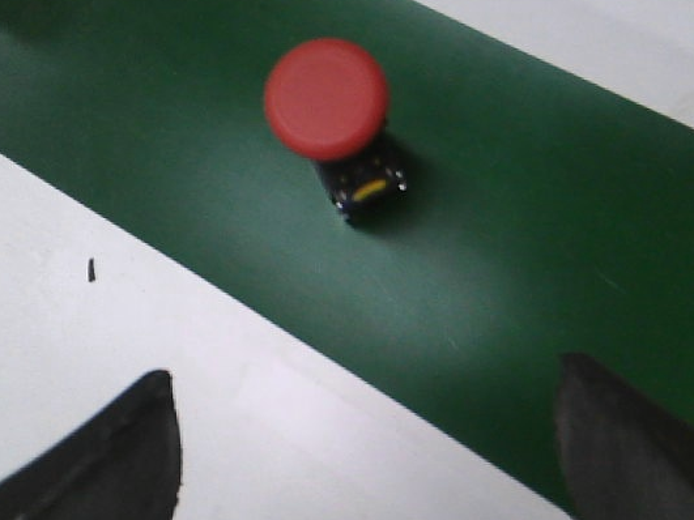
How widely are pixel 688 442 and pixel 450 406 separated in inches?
6.09

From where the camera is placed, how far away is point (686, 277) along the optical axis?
0.227 m

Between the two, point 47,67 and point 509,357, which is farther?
point 47,67

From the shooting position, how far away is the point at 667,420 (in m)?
0.090

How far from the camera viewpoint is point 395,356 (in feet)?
0.793

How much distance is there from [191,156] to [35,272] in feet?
0.456

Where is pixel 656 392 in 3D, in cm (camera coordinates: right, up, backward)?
(10.8, -4.6, -22.3)

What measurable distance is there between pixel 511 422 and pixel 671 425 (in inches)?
5.80

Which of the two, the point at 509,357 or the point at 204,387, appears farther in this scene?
the point at 204,387

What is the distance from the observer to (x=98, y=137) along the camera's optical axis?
0.918 feet

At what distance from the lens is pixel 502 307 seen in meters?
0.237

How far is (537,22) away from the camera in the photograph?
1.054ft

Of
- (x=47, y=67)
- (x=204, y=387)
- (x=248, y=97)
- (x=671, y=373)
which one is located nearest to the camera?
(x=671, y=373)

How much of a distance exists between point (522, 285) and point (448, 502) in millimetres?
120

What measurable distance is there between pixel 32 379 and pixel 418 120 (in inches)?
9.50

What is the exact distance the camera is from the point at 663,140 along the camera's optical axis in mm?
235

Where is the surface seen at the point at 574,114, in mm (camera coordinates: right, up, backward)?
(87, 56, -242)

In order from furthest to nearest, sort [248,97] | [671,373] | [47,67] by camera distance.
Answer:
[47,67] > [248,97] > [671,373]

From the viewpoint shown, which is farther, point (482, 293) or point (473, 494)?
point (473, 494)

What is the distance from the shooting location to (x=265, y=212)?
0.854 ft

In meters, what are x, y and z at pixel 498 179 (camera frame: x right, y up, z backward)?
(0.059, 0.031, -0.245)

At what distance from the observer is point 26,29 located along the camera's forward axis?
29.8 cm

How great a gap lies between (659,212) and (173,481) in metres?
0.195
